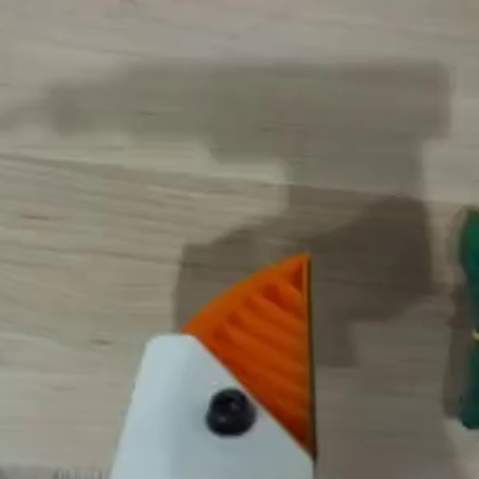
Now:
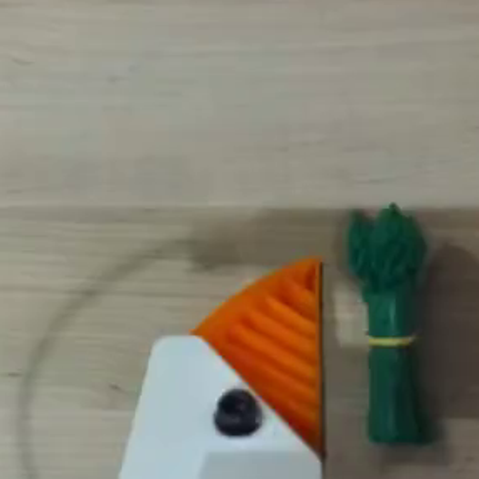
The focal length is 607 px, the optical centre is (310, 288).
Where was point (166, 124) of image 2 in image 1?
[279, 169]
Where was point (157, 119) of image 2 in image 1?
[273, 166]
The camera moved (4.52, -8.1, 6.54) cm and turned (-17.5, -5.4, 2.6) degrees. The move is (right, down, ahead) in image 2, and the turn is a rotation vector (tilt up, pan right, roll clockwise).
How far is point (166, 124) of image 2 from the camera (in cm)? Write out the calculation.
Match in image 1: (279, 169)
Lens distortion: small
Corrected for the turn = (279, 169) rotated by (17.5, 5.4, -2.6) degrees = (326, -42)
Shift in y = -42 - 124 = -166 px
Pixels from centre = -42 - 288 = -330 px
Depth = (focal length * move down - pixels from centre * move ahead) / shift = (607 * (-8.1) - (-330) * 6.54) / (-166) = (-4916.7 - (-2158.2)) / (-166) = -2758.5 / (-166) = 16.6 cm
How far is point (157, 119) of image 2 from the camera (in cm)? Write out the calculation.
Match in image 1: (273, 166)
Lens distortion: small
Corrected for the turn = (273, 166) rotated by (17.5, 5.4, -2.6) degrees = (319, -45)
Shift in y = -45 - 119 = -164 px
Pixels from centre = -45 - 288 = -333 px
Depth = (focal length * move down - pixels from centre * move ahead) / shift = (607 * (-8.1) - (-333) * 6.54) / (-164) = (-4916.7 - (-2177.82)) / (-164) = -2738.88 / (-164) = 16.7 cm
